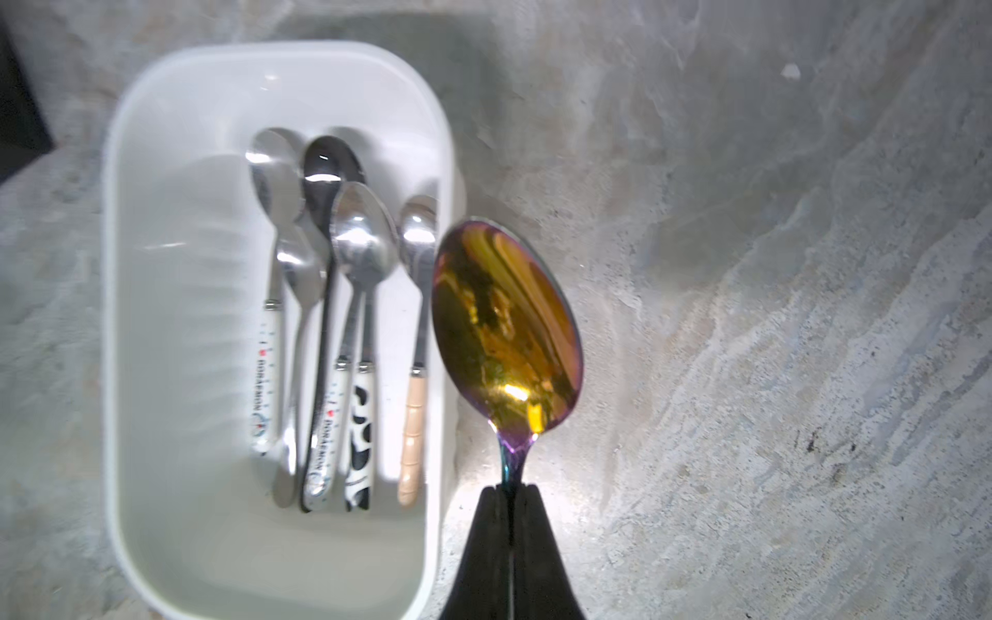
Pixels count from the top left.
Of the iridescent spoon at x=504, y=324 and the beige-handled spoon at x=418, y=227, which has the smaller depth?
=> I'd say the iridescent spoon.
Tell me how wide the iridescent spoon at x=504, y=324 is. Answer in inches.
=> Maybe 1.4 in.
Actual length of the iridescent spoon at x=504, y=324, please. Answer in inches.
=> It measures roughly 2.2 in.
